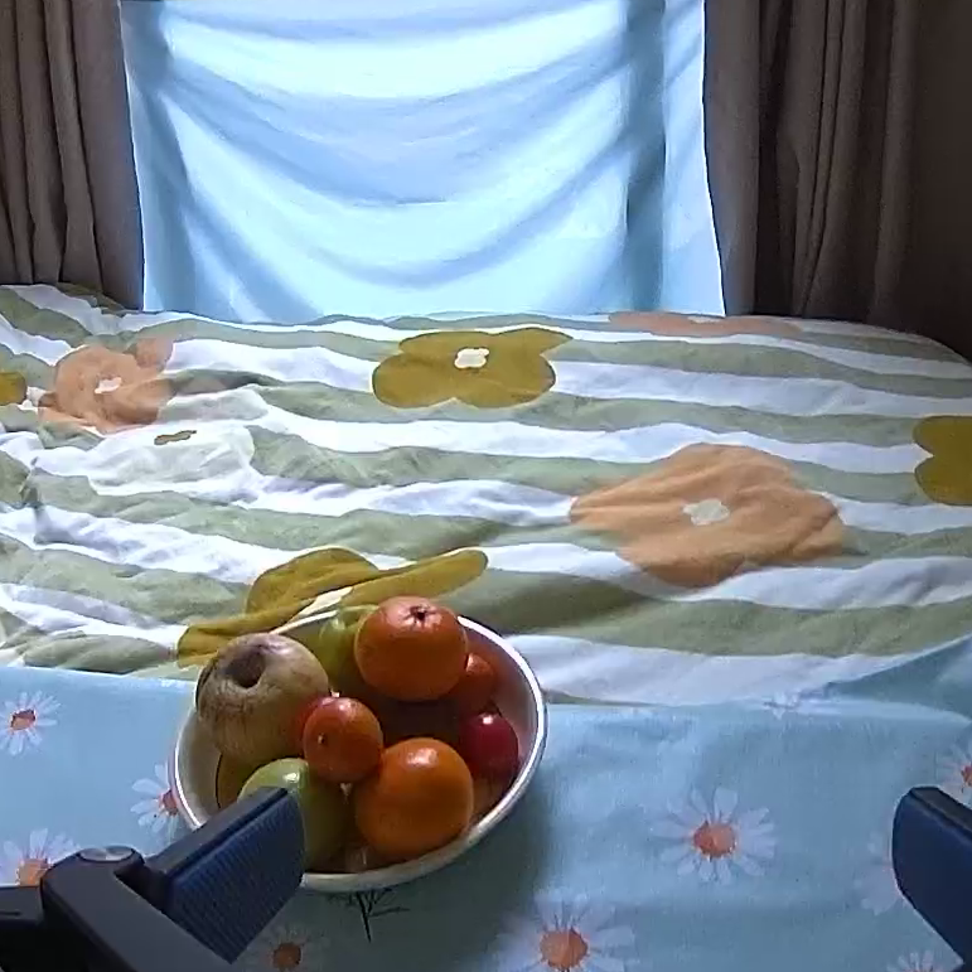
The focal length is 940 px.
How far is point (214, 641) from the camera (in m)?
0.865
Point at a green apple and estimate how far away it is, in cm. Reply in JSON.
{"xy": [324, 810], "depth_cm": 41.4}
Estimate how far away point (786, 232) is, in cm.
154.3
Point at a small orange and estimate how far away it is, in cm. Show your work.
Location: (415, 803)
Opposite edges: (392, 745), (432, 849)
Apparent size = √((432 - 392)² + (849 - 745)²) = 111 px
True size ≈ 5.2 cm
Distance from the camera = focal length × true size / apparent size = 940 × 5.2 / 111 = 44.0 cm
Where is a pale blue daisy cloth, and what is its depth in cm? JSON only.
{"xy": [688, 883], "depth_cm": 43.4}
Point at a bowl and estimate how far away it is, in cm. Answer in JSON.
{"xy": [520, 701], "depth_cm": 49.9}
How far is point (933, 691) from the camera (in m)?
0.538
